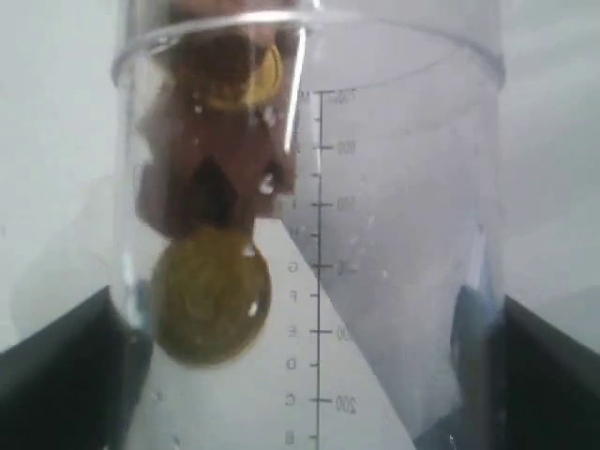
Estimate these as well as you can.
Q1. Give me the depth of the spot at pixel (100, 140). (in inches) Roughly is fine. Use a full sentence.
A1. In this image, the depth of the spot at pixel (100, 140) is roughly 20 in.

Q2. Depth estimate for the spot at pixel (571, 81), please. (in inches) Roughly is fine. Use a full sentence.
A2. Seen from the camera, the spot at pixel (571, 81) lies at a depth of 22 in.

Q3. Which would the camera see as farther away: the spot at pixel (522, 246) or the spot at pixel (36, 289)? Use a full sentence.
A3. Measured from the camera, the farther of the spot at pixel (522, 246) and the spot at pixel (36, 289) is the spot at pixel (522, 246).

